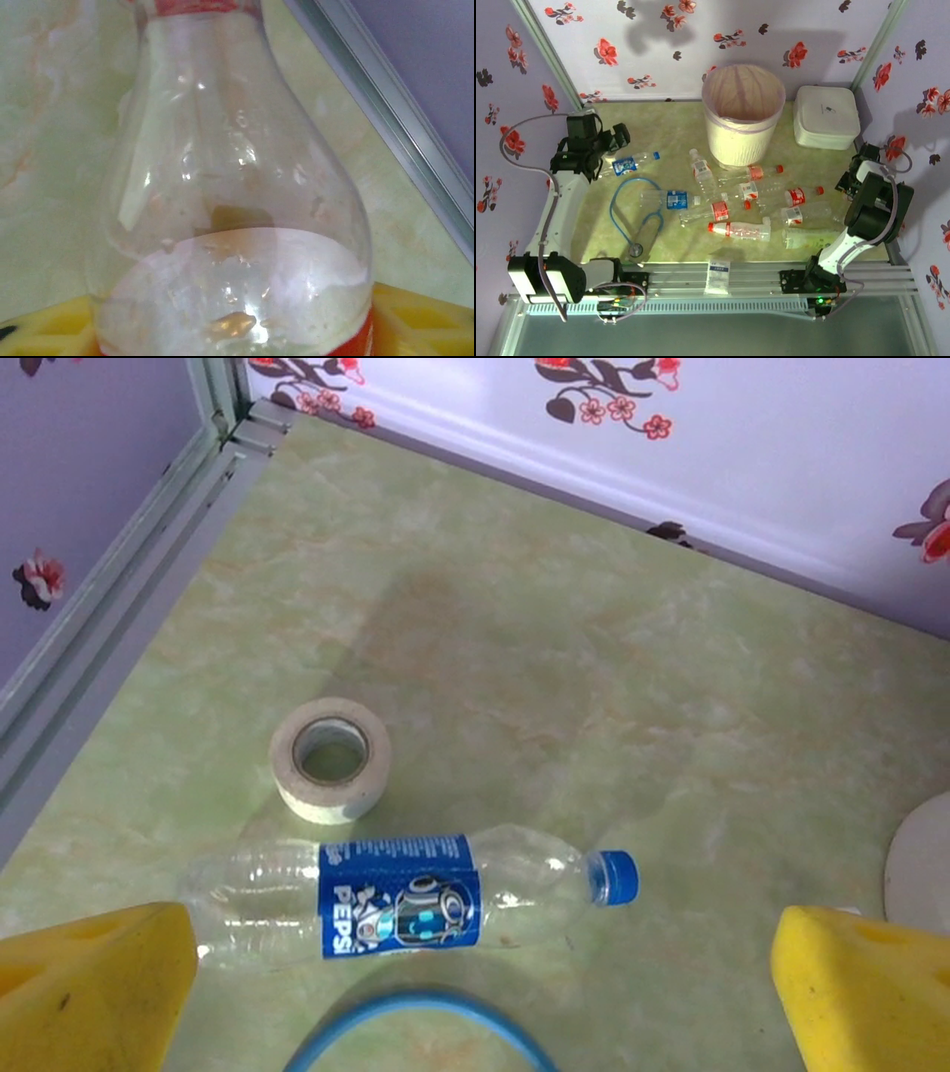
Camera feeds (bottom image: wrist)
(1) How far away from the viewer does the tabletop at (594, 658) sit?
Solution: ~43.5 cm
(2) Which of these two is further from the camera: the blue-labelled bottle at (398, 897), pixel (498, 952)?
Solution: Pixel (498, 952)
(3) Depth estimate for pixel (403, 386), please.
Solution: ~46.6 cm
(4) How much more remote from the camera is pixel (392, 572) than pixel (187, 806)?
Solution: ~9.8 cm
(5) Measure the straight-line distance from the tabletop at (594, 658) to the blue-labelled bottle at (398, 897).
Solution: ~23.8 cm
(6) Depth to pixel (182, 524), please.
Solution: ~44.0 cm
